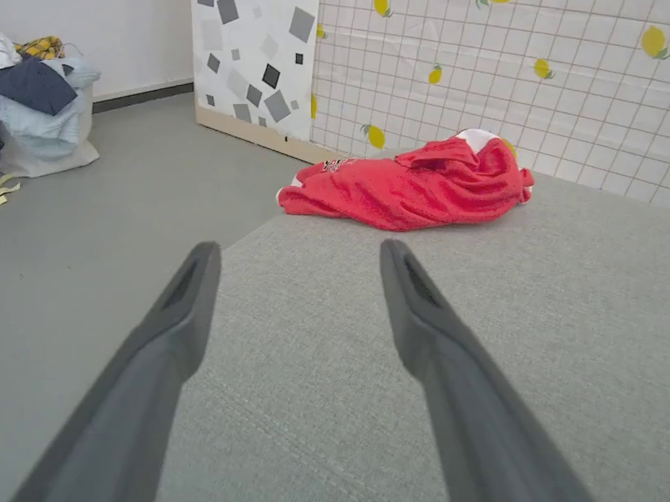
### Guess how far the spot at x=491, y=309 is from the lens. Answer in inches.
12.9 inches.

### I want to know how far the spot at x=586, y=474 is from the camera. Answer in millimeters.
240 millimeters.

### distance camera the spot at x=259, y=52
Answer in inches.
49.3 inches.

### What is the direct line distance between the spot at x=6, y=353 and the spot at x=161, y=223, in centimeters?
47.2 centimeters.

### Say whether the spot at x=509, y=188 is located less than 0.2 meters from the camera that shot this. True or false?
False.

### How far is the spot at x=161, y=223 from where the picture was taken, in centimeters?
103.9 centimeters.

